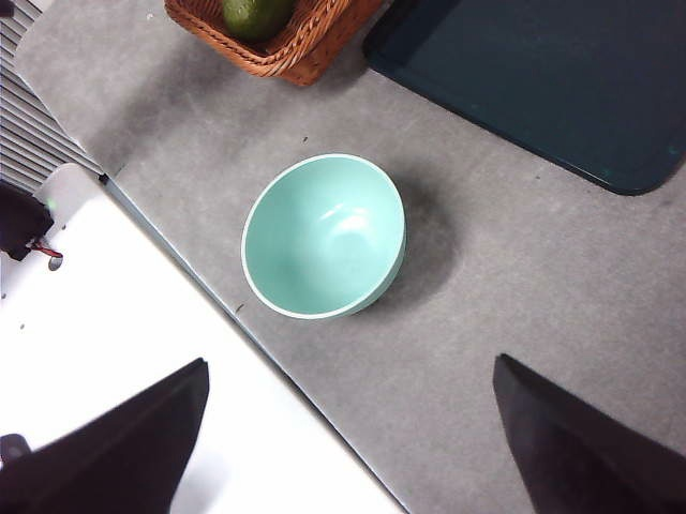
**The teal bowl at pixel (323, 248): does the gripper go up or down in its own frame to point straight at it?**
Down.

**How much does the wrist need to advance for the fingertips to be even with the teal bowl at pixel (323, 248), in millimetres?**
Approx. 254 mm.

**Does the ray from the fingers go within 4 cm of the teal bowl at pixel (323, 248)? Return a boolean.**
false

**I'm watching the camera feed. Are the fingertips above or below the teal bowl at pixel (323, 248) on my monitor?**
Below.

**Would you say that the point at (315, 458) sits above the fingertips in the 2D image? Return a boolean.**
False.

